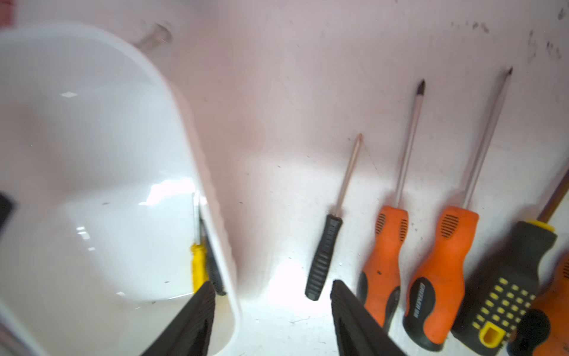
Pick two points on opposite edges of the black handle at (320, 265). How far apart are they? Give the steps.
True size ~ 7.2 cm
Endpoints: (310, 299), (335, 216)
Apparent size = sqrt((335 - 310)**2 + (299 - 216)**2) = 87 px
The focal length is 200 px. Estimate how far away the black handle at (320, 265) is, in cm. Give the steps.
Depth = focal length * true size / apparent size = 200 * 7.2 / 87 = 16.6 cm
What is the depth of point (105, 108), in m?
0.166
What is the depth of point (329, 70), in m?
0.180
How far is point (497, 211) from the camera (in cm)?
15.0
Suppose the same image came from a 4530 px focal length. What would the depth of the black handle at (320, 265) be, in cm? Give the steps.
Depth = focal length * true size / apparent size = 4530 * 7.2 / 87 = 374.9 cm
